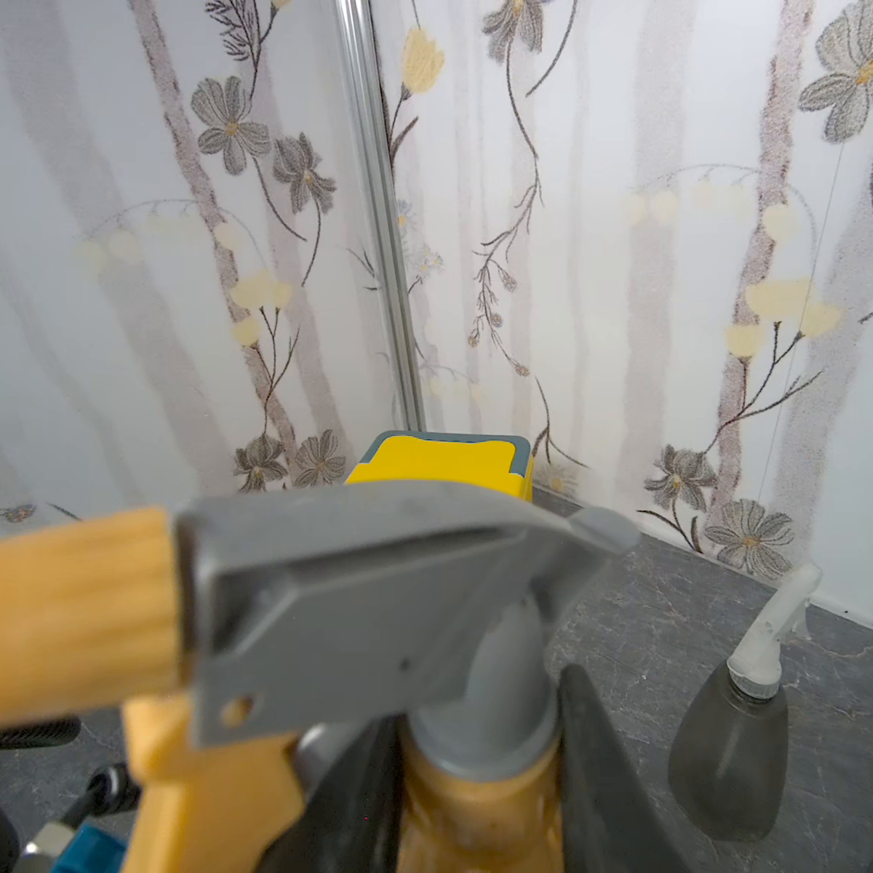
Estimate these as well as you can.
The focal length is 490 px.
Input: Find the left/right offset of the whitish nozzle at (755, 662) relative to the tips of the gripper. Report lengths in inches. Return JSON. Use signs: + is right.
Output: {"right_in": 7.5}
Input: If we only count the gripper's forward direction, how far is the whitish nozzle at (755, 662) from the fingertips? Report lengths in inches. Return JSON.
Output: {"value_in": 6.7}
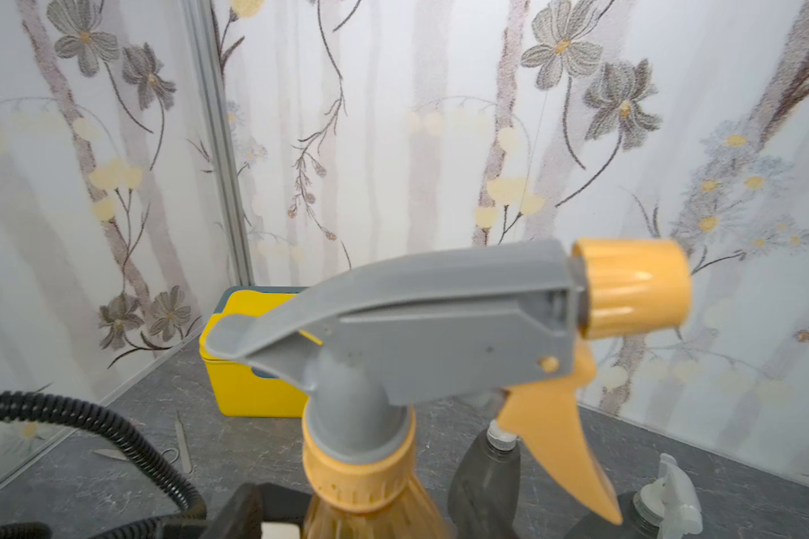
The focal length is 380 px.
Input: Find the left/right offset of the whitish nozzle at (669, 497) relative to the tips of the gripper. Report lengths in inches. Return JSON. Positive means right.
Output: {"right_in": 10.9}
Input: If we only count the gripper's forward direction, how far is the whitish nozzle at (669, 497) from the fingertips? Report lengths in inches. Return JSON.
Output: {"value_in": 6.5}
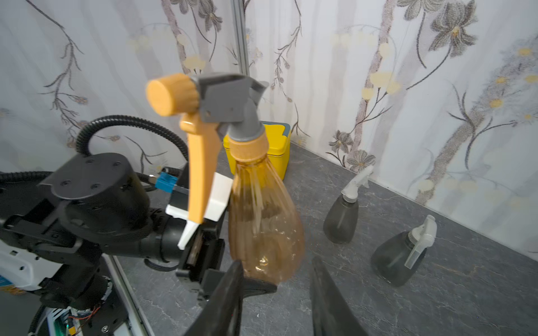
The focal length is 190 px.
Input: Find the left/right offset of the whitish nozzle at (350, 191) relative to the tips of the gripper. Report lengths in inches. Return JSON. Use signs: + is right.
Output: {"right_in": 6.8}
Input: If we only count the gripper's forward direction, how far is the whitish nozzle at (350, 191) from the fingertips? Report lengths in inches. Return JSON.
Output: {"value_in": 11.7}
